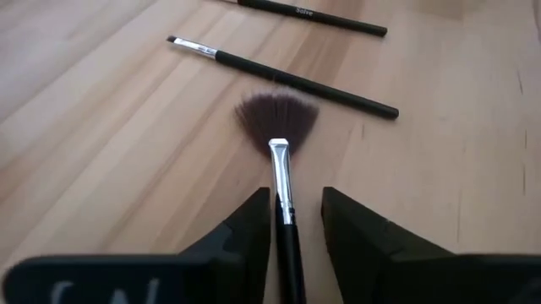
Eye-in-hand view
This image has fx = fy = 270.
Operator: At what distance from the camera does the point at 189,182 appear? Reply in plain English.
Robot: Estimated at 10.2 cm.
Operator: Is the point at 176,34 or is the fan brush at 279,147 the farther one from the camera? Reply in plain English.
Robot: Probably the point at 176,34.
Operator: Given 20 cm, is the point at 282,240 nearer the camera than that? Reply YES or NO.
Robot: YES.
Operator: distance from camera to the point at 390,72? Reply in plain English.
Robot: 13.3 cm.
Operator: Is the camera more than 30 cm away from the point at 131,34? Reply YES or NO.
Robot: NO.
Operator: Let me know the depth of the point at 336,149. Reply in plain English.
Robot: Close to 11.0 cm.
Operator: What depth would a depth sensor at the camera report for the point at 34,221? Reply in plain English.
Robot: I'd say 9.0 cm.
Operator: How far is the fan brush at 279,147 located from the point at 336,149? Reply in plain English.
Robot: Approximately 2.4 cm.
